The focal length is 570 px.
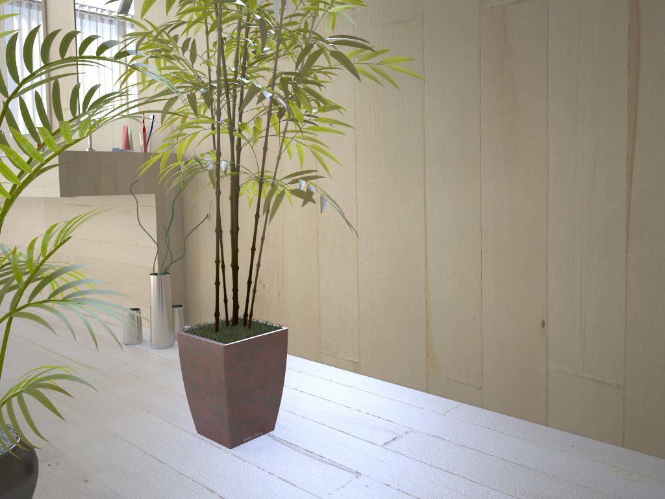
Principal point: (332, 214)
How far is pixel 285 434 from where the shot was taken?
146cm

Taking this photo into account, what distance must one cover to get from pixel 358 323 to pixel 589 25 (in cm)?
110

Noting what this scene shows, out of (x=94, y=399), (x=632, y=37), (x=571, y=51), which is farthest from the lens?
(x=94, y=399)

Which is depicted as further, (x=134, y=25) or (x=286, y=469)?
(x=134, y=25)

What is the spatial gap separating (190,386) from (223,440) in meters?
0.16

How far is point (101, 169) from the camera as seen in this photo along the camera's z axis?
7.50 ft

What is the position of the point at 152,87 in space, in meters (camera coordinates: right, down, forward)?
(-0.84, -0.59, 2.68)

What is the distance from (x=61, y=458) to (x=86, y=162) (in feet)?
4.01

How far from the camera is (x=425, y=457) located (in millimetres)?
1322

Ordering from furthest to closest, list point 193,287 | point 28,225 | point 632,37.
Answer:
point 28,225 > point 193,287 > point 632,37

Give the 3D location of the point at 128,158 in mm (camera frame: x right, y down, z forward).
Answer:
(-839, -234, 2370)

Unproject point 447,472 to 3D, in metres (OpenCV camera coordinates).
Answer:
(0.25, 0.56, 1.26)

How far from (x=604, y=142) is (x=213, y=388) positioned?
1.09m

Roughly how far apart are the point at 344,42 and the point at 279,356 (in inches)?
30.6

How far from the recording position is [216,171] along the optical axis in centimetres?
146

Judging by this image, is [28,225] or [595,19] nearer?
[595,19]

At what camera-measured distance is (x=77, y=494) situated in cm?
120

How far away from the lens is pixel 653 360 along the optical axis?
4.27 ft

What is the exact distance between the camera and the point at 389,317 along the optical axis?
181 cm

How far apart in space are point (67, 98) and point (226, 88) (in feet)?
7.60

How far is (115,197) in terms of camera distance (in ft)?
8.88

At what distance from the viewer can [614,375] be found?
4.46ft

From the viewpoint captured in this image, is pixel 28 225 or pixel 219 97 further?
pixel 28 225
